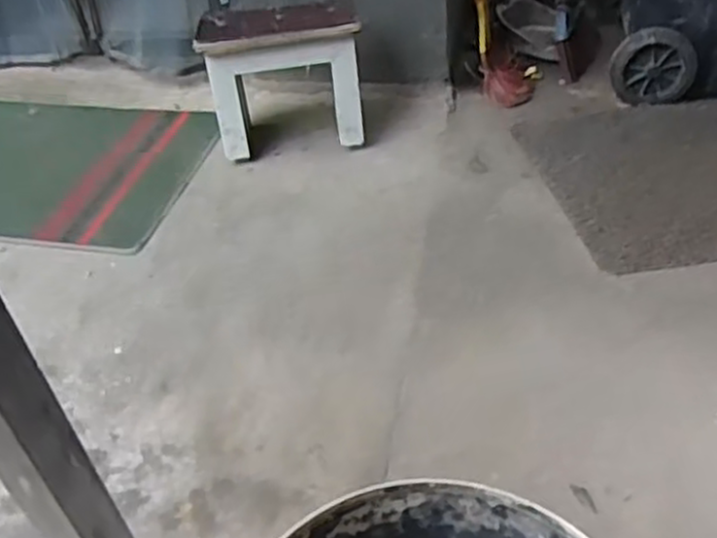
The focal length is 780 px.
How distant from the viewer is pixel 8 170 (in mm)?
1733

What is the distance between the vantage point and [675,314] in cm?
122.5

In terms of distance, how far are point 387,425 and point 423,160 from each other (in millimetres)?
628

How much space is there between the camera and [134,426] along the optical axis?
3.659 ft

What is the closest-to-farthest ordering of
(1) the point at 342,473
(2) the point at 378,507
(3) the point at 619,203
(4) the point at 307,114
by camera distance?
(2) the point at 378,507, (1) the point at 342,473, (3) the point at 619,203, (4) the point at 307,114

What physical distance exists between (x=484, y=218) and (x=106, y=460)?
0.748 metres

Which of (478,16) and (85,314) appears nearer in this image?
(85,314)

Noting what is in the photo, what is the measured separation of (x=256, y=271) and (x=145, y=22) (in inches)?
31.10

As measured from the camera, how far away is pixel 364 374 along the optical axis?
3.799 feet

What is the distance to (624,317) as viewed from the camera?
48.11 inches

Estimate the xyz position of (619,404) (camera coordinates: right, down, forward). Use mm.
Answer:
(367, 190, 1099)

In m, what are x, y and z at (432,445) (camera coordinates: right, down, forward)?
(0.101, 0.239, 1.061)

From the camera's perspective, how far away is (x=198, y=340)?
1.229 m

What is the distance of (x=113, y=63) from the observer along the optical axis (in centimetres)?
186.0

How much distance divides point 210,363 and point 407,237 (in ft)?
1.356

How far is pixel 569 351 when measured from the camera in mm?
1179

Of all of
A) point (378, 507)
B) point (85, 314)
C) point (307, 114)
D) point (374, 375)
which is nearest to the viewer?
point (378, 507)

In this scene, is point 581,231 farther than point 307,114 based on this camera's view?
No

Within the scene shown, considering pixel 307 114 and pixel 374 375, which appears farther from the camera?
pixel 307 114

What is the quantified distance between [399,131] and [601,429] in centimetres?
79.0

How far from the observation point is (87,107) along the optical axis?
178.7cm

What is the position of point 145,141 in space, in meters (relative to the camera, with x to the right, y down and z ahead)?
(-0.457, -0.274, 1.660)

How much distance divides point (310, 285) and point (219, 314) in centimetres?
15.8
